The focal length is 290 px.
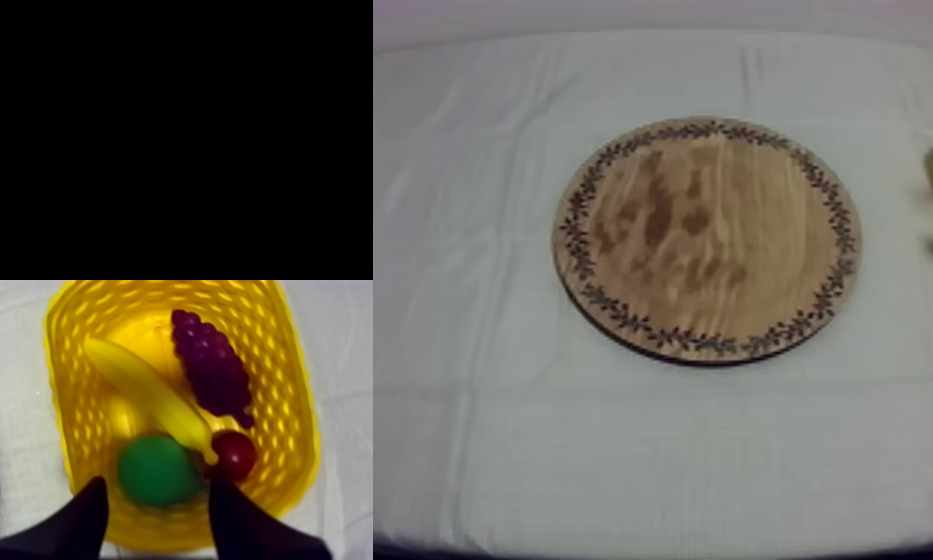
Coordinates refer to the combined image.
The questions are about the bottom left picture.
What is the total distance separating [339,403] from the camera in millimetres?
315

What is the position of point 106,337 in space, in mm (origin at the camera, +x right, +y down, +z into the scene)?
(-80, -84, 277)

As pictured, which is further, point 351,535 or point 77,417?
point 351,535

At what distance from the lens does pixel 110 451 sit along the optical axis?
0.808ft

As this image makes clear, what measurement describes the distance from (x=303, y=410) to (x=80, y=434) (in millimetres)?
171

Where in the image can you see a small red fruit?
(237, 455)

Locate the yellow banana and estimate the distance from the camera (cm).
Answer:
(152, 398), 24.8 cm

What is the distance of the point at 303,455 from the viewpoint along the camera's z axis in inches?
8.60

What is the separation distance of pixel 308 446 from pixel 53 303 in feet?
0.702

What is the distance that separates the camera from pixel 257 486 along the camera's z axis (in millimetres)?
251

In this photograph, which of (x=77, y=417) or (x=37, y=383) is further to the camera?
(x=37, y=383)

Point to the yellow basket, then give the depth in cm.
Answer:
(284,414), 24.0 cm

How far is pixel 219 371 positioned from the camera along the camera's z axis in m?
0.241

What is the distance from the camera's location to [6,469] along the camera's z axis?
10.47 inches

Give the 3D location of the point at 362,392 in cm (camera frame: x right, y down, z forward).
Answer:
(22.8, -3.5, 32.1)

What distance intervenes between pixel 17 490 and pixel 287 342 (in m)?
0.300

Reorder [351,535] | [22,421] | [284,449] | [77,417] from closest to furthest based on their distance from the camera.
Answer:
1. [77,417]
2. [284,449]
3. [22,421]
4. [351,535]

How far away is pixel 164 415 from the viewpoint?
0.814 ft

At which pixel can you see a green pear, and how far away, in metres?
(157, 469), 0.220 metres

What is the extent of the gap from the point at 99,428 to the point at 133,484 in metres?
0.058

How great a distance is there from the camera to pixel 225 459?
0.818 feet
